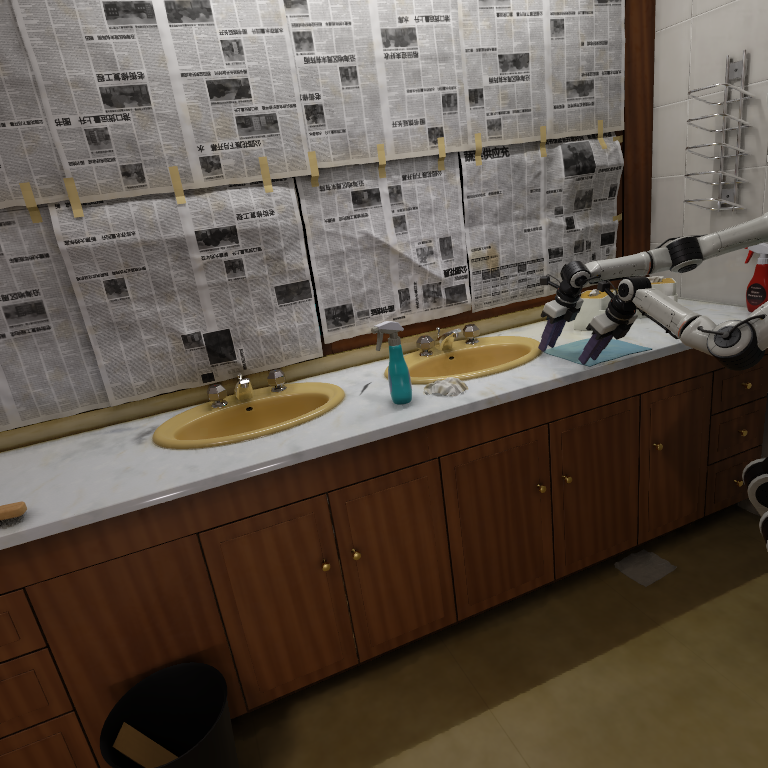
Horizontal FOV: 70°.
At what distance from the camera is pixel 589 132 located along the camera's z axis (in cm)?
198.5

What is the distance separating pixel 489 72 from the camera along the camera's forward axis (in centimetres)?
179.1

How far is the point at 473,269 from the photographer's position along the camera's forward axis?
196.6 centimetres

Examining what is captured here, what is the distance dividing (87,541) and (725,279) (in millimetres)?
2172

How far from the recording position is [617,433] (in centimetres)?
170.5

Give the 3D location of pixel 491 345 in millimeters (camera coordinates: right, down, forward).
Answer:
(373, -134, 1894)

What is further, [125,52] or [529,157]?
[529,157]

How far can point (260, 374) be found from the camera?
1777 millimetres

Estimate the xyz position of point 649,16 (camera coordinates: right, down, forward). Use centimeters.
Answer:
(96.4, -133.4, 198.1)

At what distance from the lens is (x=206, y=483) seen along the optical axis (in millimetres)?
1223

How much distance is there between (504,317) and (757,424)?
38.24 inches

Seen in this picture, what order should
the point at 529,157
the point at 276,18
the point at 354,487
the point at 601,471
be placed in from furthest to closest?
the point at 529,157, the point at 601,471, the point at 276,18, the point at 354,487

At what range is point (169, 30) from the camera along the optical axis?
4.725 feet

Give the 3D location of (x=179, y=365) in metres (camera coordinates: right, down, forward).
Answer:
(-0.623, -0.056, 1.664)

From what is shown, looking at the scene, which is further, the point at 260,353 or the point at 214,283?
the point at 260,353

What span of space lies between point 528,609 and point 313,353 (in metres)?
1.10

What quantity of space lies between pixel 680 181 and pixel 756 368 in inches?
29.54

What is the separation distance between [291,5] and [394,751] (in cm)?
203.0

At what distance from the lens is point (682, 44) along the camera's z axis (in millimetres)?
1922

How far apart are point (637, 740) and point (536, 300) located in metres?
1.43

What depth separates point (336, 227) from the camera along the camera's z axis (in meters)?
1.75

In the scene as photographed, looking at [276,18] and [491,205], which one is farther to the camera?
[491,205]

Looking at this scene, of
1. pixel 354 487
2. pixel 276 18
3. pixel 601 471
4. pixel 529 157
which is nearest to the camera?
pixel 354 487
